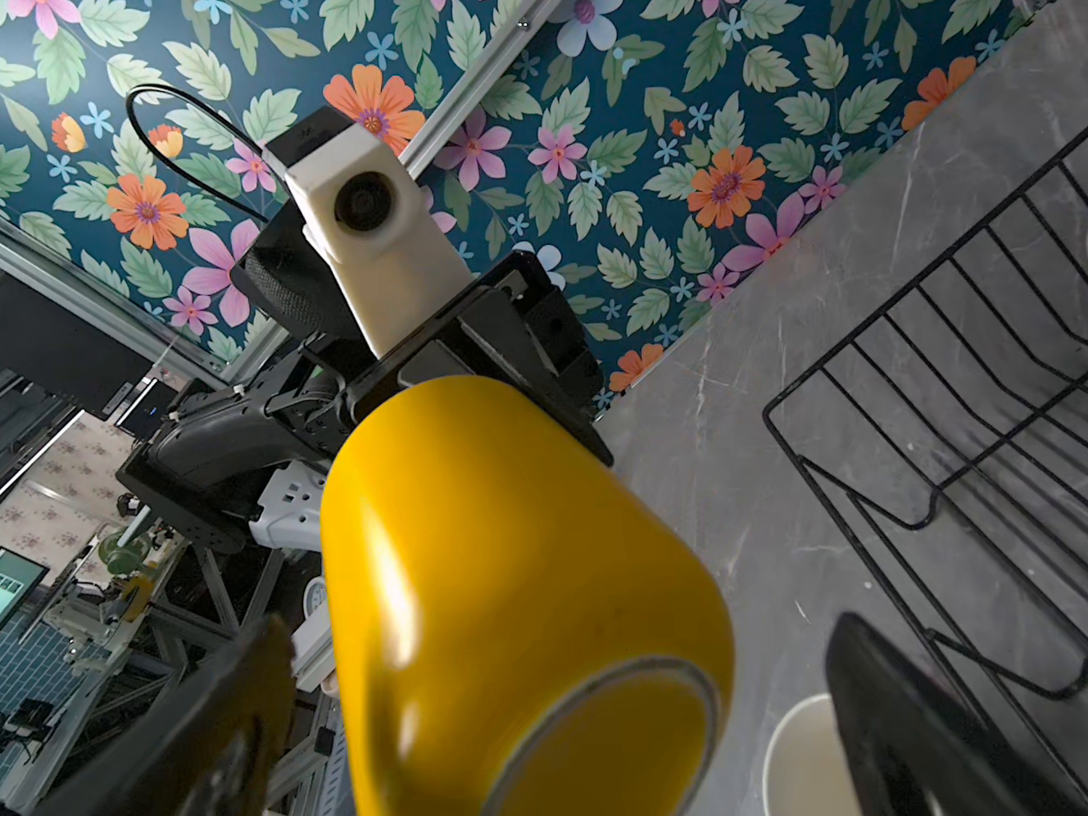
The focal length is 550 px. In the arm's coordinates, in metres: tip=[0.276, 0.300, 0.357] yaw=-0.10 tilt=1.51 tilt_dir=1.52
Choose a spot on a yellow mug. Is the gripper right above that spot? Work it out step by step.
Yellow mug: pixel (498, 574)
Where the gripper would land: (683, 737)
Gap right in the picture ≈ -0.001 m
Gap up in the picture ≈ 0.007 m
Picture right, in the arm's axes = (cos(yaw), sin(yaw)) = (cos(-0.10), sin(-0.10)) = (0.995, -0.100)
Picture up, in the arm's axes = (-sin(yaw), cos(yaw)) = (0.100, 0.995)
Move = gap right × picture right + gap up × picture up = -0.001 × (0.995, -0.100) + 0.007 × (0.100, 0.995) = (0.000, 0.007) m
Target = tip + move = (0.276, 0.300) + (0.000, 0.007) = (0.276, 0.307) m
Distance to move = √(0.000² + 0.007²) = 0.007 m
Lined up (within 0.02 m)? 0.007 < 0.02, so yes
